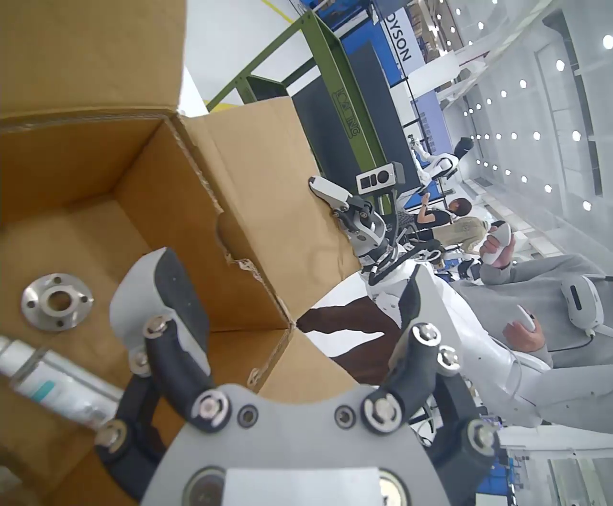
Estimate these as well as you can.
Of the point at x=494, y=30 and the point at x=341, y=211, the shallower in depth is the point at x=341, y=211.
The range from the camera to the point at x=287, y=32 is 0.74 metres.
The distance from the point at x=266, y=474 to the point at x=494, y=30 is 7.15 metres.
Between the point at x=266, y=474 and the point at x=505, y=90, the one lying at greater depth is the point at x=505, y=90.
